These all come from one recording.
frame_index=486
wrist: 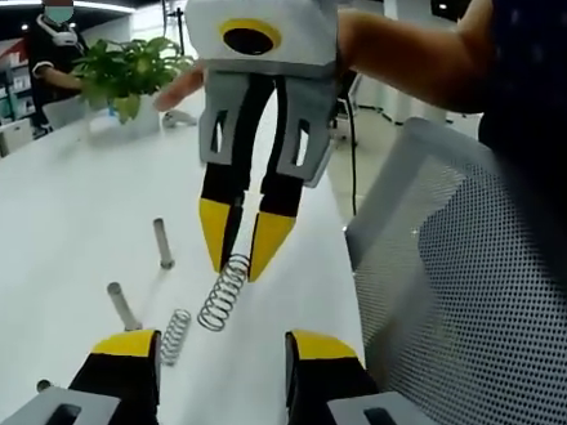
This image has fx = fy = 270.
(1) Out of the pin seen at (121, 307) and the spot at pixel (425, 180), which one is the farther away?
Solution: The spot at pixel (425, 180) sits farther back.
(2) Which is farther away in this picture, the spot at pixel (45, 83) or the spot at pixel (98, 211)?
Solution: Looks like the spot at pixel (45, 83).
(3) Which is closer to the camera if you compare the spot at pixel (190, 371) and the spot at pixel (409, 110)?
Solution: Going with the spot at pixel (190, 371).
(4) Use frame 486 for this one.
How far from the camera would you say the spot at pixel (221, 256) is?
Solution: Close to 16.4 cm.
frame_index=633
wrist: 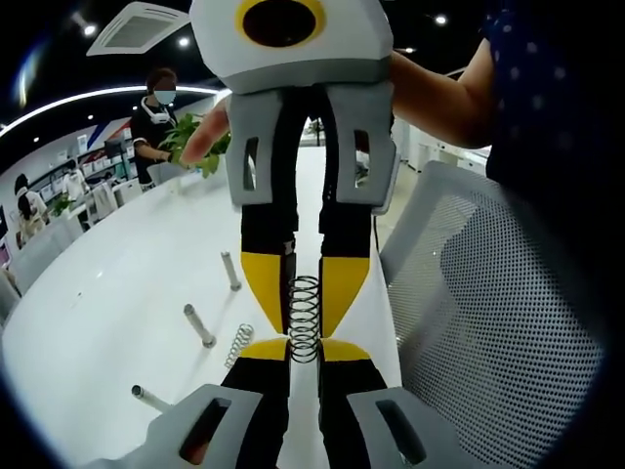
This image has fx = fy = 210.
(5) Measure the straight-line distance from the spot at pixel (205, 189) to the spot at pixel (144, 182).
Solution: About 80.1 cm.
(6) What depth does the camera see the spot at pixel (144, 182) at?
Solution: 104.2 cm.
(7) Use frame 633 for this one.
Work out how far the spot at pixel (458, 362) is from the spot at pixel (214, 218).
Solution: Somewhere around 53.7 cm.
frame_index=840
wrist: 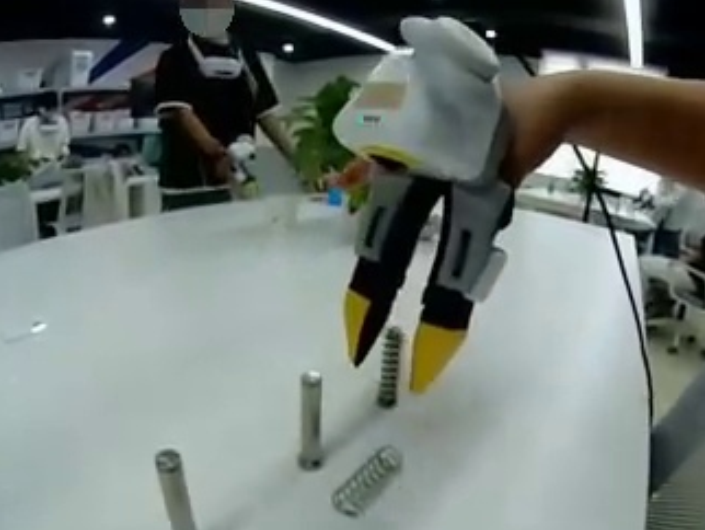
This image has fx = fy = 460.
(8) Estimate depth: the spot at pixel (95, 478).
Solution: Looks like 22.2 cm.
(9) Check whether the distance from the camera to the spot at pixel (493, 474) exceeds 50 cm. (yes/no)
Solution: No.
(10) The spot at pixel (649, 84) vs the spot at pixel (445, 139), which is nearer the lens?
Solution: The spot at pixel (445, 139), by the look of it.
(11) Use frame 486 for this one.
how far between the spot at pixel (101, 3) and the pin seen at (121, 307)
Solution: 561.9 cm
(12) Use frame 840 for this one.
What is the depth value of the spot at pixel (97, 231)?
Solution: Somewhere near 101.7 cm.
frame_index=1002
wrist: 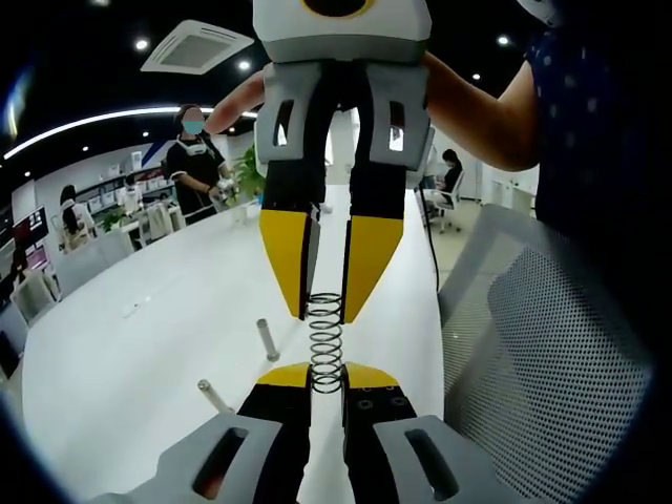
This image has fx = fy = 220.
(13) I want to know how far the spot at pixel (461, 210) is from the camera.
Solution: Somewhere near 400.7 cm.
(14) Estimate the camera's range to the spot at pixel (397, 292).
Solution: Roughly 35.1 cm from the viewpoint.
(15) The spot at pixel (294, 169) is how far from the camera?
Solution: 8.6 cm.
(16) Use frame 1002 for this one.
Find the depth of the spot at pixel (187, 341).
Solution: 26.5 cm, roughly.
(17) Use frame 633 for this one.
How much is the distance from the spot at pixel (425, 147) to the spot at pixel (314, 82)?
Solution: Around 435.8 cm, point to point.
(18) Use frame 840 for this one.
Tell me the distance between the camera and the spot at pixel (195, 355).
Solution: It's about 38.7 cm away.
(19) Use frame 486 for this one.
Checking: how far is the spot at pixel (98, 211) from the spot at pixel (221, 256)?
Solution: About 31.2 cm.
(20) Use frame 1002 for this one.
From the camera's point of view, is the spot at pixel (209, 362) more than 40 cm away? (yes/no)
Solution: No.
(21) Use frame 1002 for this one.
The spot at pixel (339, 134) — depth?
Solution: The depth is 448.7 cm.
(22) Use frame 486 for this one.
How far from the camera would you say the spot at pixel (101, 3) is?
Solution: Its depth is about 296.8 cm.
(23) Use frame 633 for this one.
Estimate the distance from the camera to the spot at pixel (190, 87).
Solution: I'd estimate 328.1 cm.
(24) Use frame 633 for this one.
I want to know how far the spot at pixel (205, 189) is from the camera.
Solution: That's 74.6 cm.
